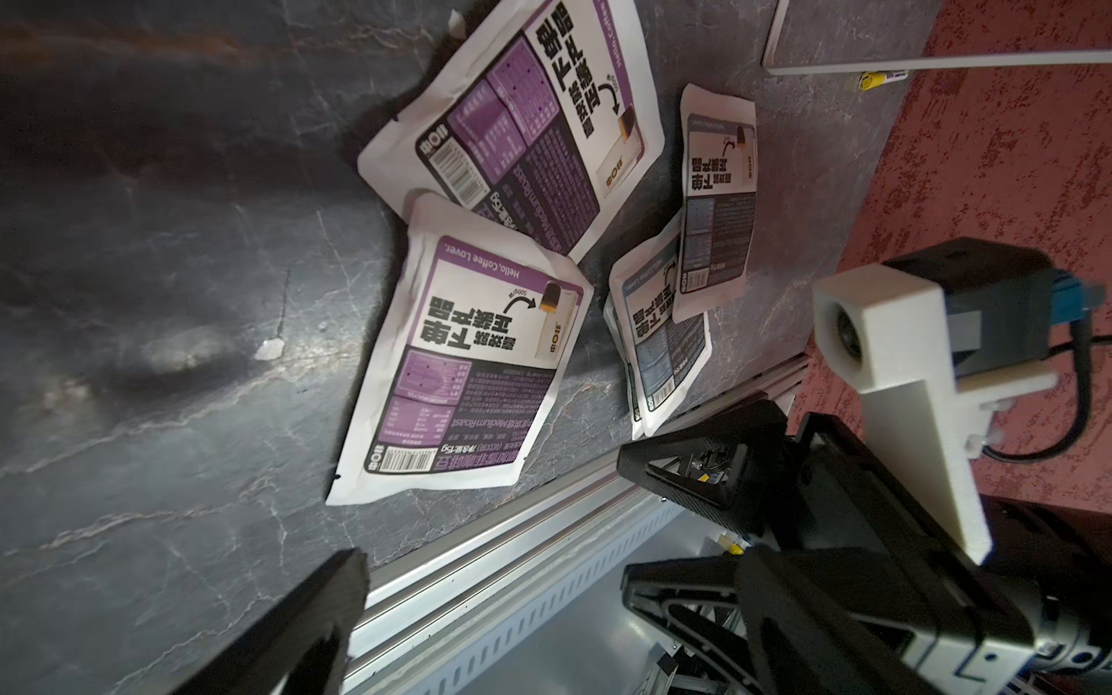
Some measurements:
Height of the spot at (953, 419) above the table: 0.15 m
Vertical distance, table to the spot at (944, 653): 0.17 m
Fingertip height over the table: 0.10 m
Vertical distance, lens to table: 0.14 m
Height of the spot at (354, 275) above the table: 0.00 m
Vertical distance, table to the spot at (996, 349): 0.15 m
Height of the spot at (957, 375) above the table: 0.15 m
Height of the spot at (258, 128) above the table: 0.00 m
